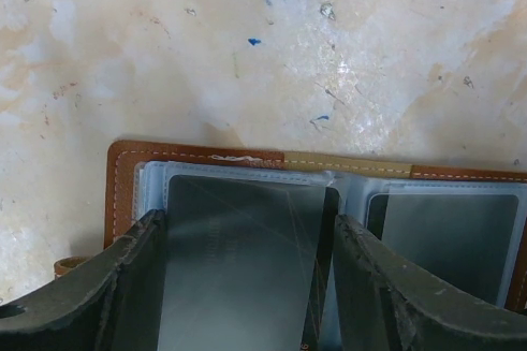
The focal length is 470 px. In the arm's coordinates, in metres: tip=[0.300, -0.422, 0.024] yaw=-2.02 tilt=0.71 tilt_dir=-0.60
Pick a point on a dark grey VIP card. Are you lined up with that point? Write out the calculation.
Dark grey VIP card: pixel (249, 227)
Spot straight below the gripper: (250, 222)
Offset right in the picture: about 0.000 m
Offset up in the picture: about -0.001 m
Picture right, in the arm's axes = (cos(yaw), sin(yaw)) = (cos(-2.02), sin(-2.02)) = (-0.434, -0.901)
Picture up, in the arm's axes = (-sin(yaw), cos(yaw)) = (0.901, -0.434)
Move = offset right * picture right + offset up * picture up = 0.000 * (-0.434, -0.901) + (-0.001) * (0.901, -0.434) = (-0.001, 0.000) m
New position = tip + move = (0.300, -0.422) + (-0.001, 0.000) = (0.299, -0.422) m
Distance to move = sqrt((-0.001)^2 + 0.000^2) = 0.001 m
Lined up (within 0.02 m)? 0.001 < 0.02, so yes
